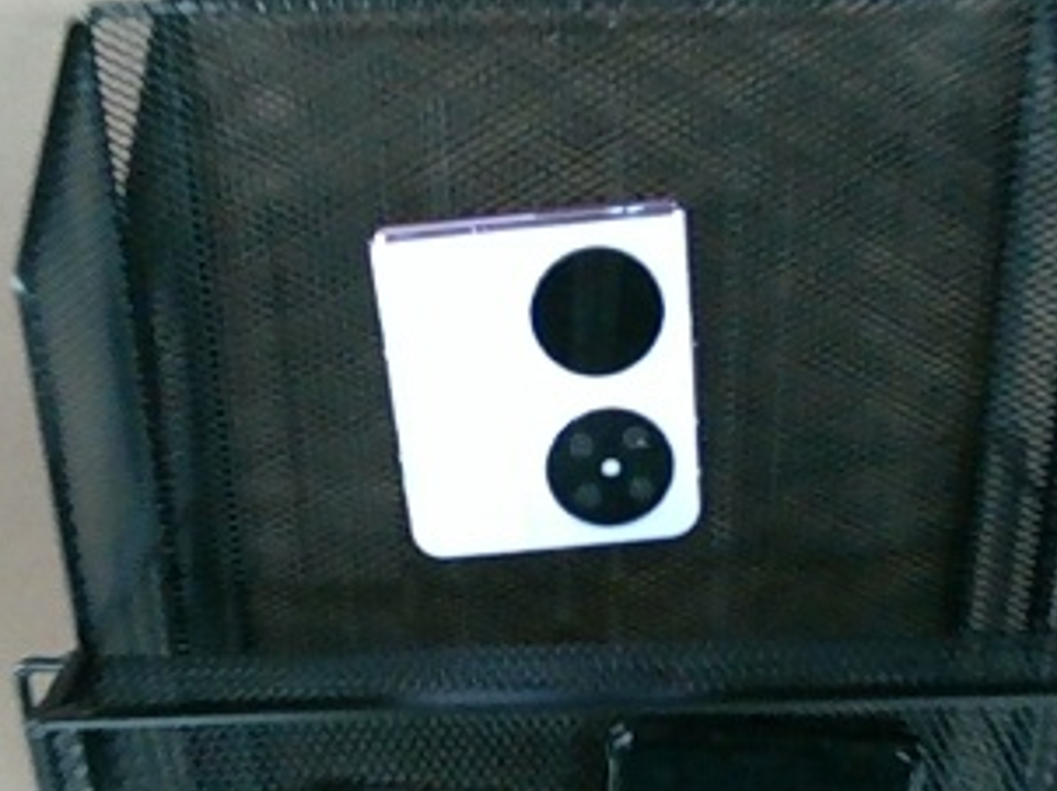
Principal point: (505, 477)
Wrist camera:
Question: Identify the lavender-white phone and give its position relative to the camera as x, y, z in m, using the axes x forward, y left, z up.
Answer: (0.324, -0.009, 0.023)

